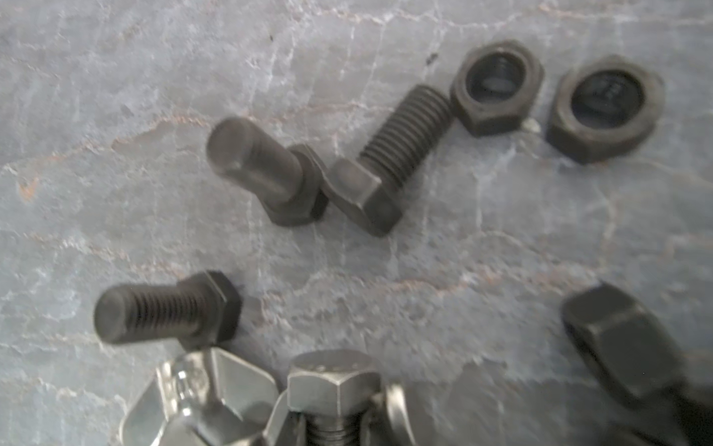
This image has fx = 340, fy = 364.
Please report the distance between the lens and the bolt located at 333,386. (in m) 0.079 metres.
how far the surface at 512,18 from the bolt located at 333,386
(in m) 0.112 metres.
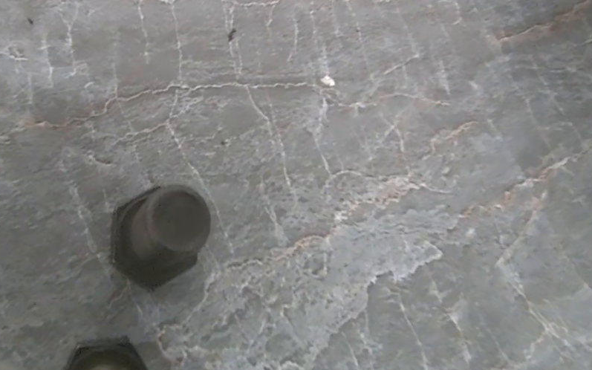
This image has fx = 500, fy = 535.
Please report the distance between the lens and the surface at 584,148. (in m) 0.221 metres.
how far the surface at 324,161 from the surface at 576,232
(in m) 0.097 metres.
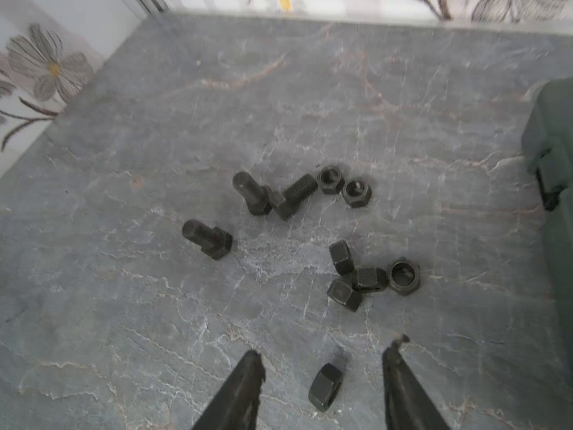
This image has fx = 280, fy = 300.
Please report the distance between the lens and the surface at 548,282. (in m) 0.150 metres.
how far the single nut located at 325,387 from the surface at 539,301
(in m) 0.135 metres.
